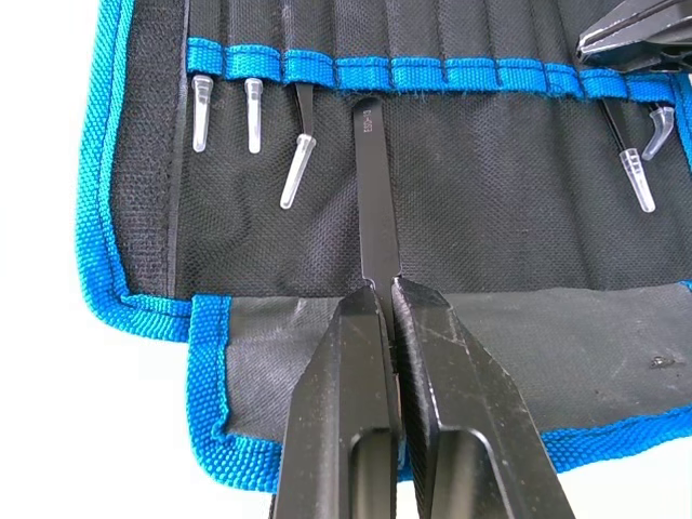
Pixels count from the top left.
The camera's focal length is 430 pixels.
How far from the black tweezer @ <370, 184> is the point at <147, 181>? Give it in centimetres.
5.8 cm.

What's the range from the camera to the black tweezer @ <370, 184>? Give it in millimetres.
108 mm.

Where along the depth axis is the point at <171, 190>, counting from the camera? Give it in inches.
4.4 in.

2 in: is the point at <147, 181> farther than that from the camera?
Yep.

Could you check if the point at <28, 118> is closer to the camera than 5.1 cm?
Nope.

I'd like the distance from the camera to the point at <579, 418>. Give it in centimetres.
10.8 cm.

